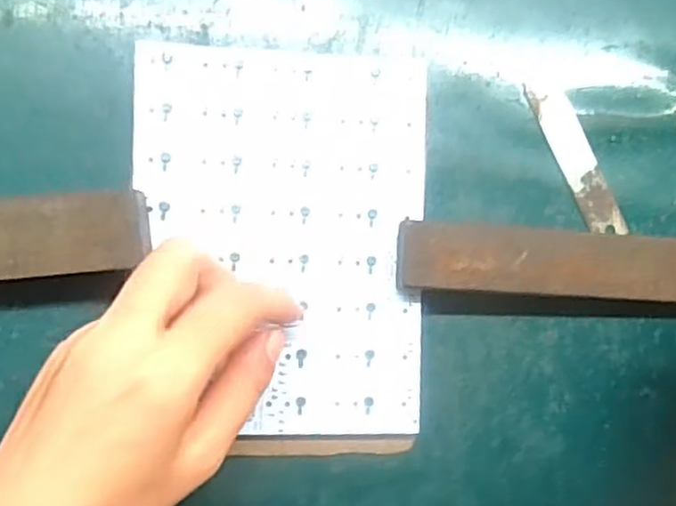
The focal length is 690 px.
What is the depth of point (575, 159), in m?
0.33
